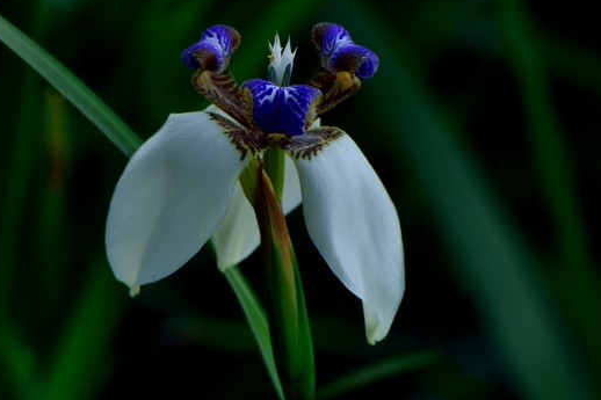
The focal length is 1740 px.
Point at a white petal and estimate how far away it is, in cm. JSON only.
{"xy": [355, 228], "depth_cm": 38.0}
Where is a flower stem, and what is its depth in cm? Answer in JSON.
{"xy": [283, 291], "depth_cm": 39.6}
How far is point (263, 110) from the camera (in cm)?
40.2
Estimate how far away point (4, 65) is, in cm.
53.3
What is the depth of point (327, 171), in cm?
38.8
